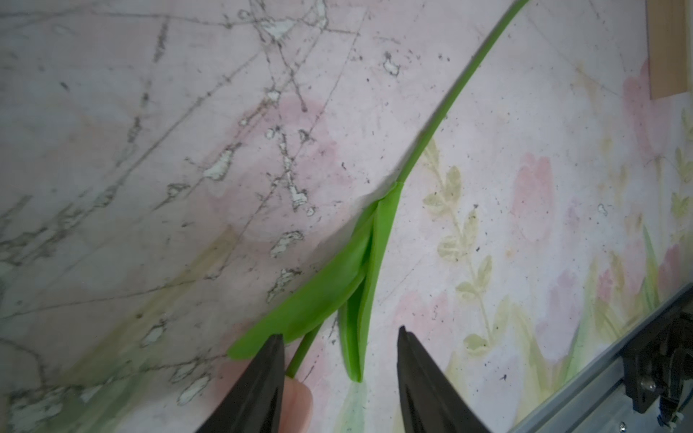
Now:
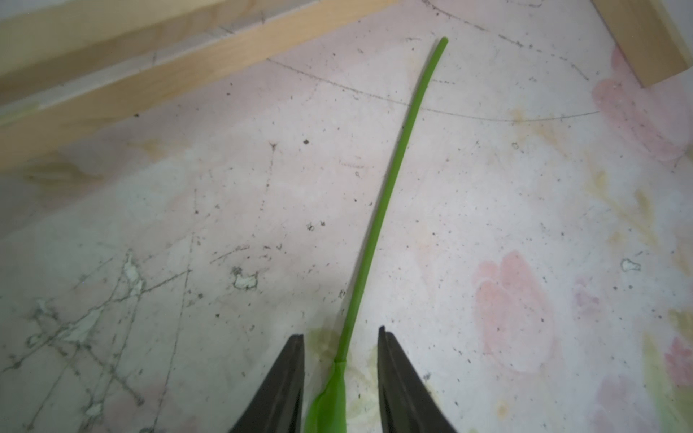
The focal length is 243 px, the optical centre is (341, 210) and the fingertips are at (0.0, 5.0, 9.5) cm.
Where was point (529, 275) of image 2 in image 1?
[550, 179]
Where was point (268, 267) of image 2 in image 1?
[407, 67]
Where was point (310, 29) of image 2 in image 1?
out of view
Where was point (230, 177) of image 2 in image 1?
out of view
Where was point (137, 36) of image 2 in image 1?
out of view
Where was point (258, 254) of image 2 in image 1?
[404, 53]
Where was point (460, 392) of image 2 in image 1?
[490, 227]
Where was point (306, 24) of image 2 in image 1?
out of view
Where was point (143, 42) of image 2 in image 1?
out of view
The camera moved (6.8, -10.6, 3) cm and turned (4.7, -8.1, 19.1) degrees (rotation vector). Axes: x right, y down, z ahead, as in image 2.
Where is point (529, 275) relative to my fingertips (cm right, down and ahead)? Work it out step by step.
In image 1: (550, 179)
Lens distortion: small
Corrected for the turn = (550, 179) rotated by (-4.7, 8.1, -19.1) degrees = (590, 115)
Parallax in y = 115 - 275 = -160 px
Pixels from centre = 115 - 210 = -95 px
Depth = (focal length · move down - pixels from centre · move ahead) / parallax = (243 · (-10.6) - (-95) · 3) / (-160) = (-2575.8 - (-285)) / (-160) = -2290.8 / (-160) = 14.3 cm
Right of the camera ≈ 11.1 cm
Down from the camera ≈ 3.6 cm
From the fingertips = (right, down, depth) - fingertips = (11.1, 3.6, 14.3) - (0.0, 5.0, 9.5) = (11.1, -1.4, 4.8) cm
If I closed now, would that point be between the fingertips? no
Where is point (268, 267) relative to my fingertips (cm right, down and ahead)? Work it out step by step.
In image 1: (407, 67)
Lens distortion: small
Corrected for the turn = (407, 67) rotated by (-4.7, 8.1, -19.1) degrees = (393, 69)
Parallax in y = 69 - 267 = -198 px
Pixels from centre = 69 - 210 = -141 px
Depth = (focal length · move down - pixels from centre · move ahead) / parallax = (243 · (-10.6) - (-141) · 3) / (-198) = (-2575.8 - (-423)) / (-198) = -2152.8 / (-198) = 10.9 cm
Right of the camera ≈ -3.3 cm
Down from the camera ≈ 2.4 cm
From the fingertips = (right, down, depth) - fingertips = (-3.3, 2.4, 10.9) - (0.0, 5.0, 9.5) = (-3.3, -2.6, 1.4) cm
If I closed now, would that point be between the fingertips? no
